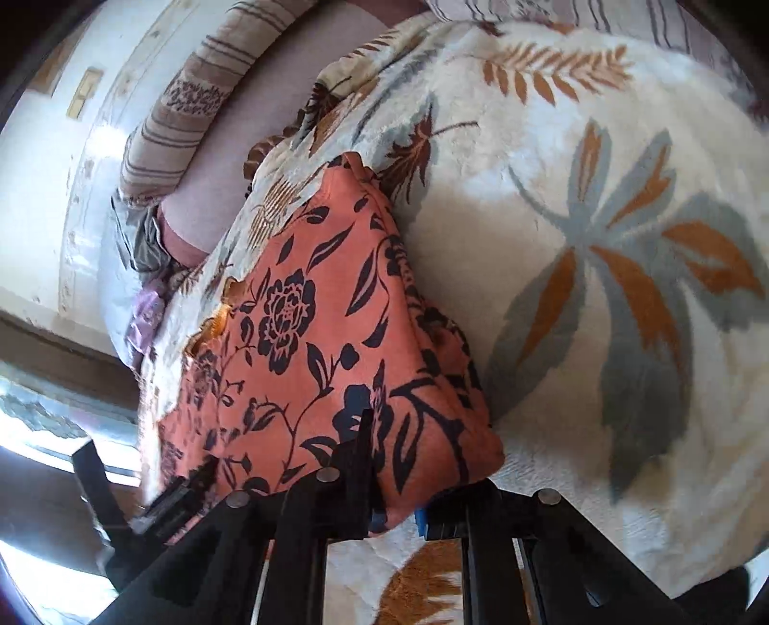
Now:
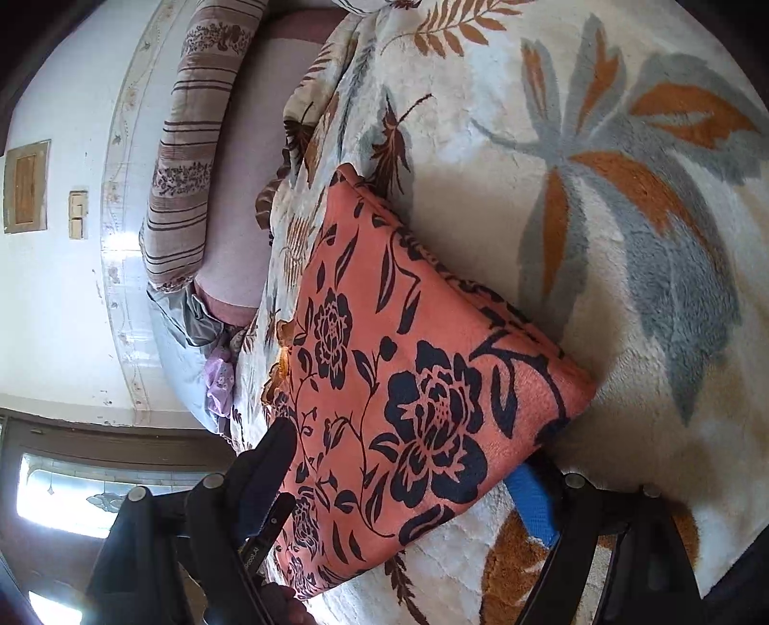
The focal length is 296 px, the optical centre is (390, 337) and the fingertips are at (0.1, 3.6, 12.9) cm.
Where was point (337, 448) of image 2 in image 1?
[260, 432]
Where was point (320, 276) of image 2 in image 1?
[285, 249]
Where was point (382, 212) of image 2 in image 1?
[384, 215]
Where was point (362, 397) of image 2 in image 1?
[306, 394]
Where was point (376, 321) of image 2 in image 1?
[343, 323]
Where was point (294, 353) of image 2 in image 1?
[237, 318]
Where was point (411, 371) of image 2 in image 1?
[368, 387]
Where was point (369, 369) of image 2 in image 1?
[323, 369]
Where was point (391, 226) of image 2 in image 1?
[386, 232]
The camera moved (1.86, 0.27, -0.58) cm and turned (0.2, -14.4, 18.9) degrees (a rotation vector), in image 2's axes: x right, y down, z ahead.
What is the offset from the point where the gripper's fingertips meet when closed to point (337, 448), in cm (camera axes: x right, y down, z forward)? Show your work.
Match in image 1: (260, 432)
Lens distortion: too large to triangulate
Depth by eye: about 18.6 cm
Right of the camera: about -3.6 cm
Down from the camera: about 7.4 cm
From the fingertips = (right, down, depth) - fingertips = (-3.6, 7.4, 18.6) - (0.1, 3.6, 12.9) = (-3.7, 3.8, 5.7) cm
Would the fingertips close on that exact spot? no
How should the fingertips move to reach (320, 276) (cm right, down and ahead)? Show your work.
Match in image 1: (285, 249)
Lens distortion: too large to triangulate
Depth by eye: about 23.4 cm
Right of the camera: about -5.7 cm
Down from the camera: about -5.0 cm
From the fingertips = (right, down, depth) - fingertips = (-5.7, -5.0, 23.4) - (0.1, 3.6, 12.9) = (-5.8, -8.6, 10.5) cm
Would the fingertips close on that exact spot? no
